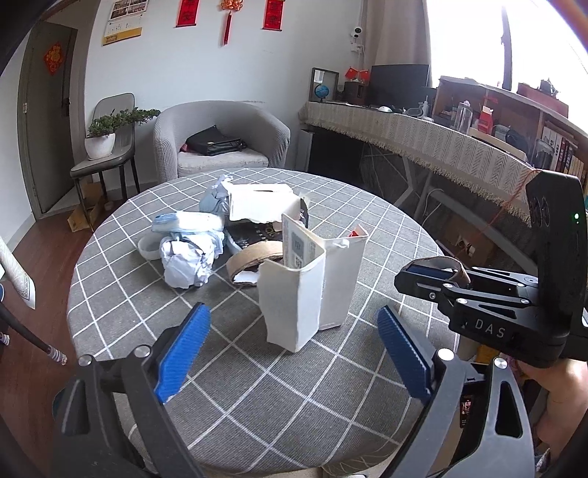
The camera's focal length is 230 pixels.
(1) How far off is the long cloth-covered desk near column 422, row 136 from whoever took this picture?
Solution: Around 28.0 inches.
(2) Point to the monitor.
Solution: column 398, row 83
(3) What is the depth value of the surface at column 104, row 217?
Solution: Close to 46.1 inches.
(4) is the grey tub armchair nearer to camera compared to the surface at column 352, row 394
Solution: No.
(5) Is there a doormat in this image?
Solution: No.
